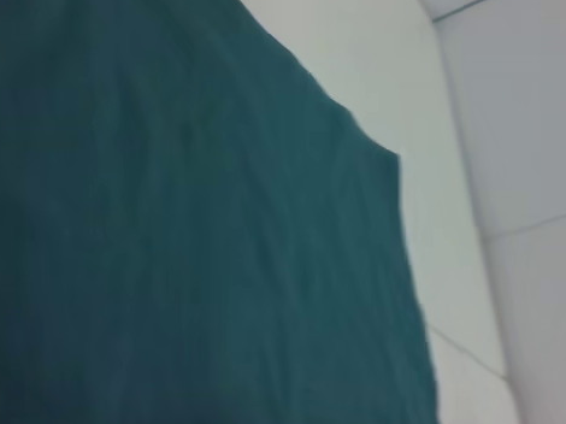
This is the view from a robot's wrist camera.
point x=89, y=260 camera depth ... 32 cm
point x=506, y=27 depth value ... 106 cm
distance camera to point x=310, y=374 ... 46 cm
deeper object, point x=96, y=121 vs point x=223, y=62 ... point x=223, y=62
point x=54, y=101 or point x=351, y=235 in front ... point x=54, y=101
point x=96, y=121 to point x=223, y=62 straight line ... 15 cm
